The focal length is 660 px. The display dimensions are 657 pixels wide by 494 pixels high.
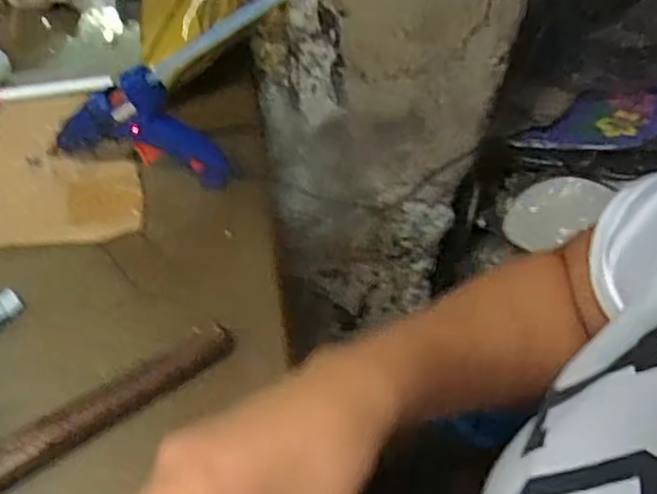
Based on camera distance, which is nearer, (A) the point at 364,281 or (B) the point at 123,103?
(B) the point at 123,103

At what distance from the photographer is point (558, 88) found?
80.6 centimetres

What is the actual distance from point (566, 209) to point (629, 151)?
4.54 inches

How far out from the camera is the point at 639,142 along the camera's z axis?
2.653 ft

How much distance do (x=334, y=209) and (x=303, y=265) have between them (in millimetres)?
93

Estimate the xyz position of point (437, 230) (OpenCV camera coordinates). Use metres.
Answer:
(0.112, -0.015, 0.740)

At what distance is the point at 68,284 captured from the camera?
447mm

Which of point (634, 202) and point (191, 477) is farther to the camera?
point (634, 202)

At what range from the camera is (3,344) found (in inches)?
16.22

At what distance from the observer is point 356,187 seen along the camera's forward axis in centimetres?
66.4

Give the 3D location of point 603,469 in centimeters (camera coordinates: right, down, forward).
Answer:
(9.0, 7.5, 23.0)

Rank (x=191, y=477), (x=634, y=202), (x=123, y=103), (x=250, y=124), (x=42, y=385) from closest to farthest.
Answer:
(x=191, y=477)
(x=634, y=202)
(x=42, y=385)
(x=123, y=103)
(x=250, y=124)

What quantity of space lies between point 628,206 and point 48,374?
346 millimetres

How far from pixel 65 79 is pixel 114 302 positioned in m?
0.25

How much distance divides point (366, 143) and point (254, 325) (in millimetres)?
247

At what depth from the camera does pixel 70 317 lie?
431mm

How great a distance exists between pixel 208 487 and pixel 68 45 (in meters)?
0.54

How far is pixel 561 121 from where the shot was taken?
2.667 ft

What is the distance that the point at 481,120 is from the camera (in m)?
0.62

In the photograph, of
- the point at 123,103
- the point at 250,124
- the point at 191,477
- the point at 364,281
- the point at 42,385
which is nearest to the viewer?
the point at 191,477

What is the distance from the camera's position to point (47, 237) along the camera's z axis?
46.6 centimetres

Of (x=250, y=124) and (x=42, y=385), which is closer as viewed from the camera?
(x=42, y=385)

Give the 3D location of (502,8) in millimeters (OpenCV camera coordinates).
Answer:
(127, -179, 537)
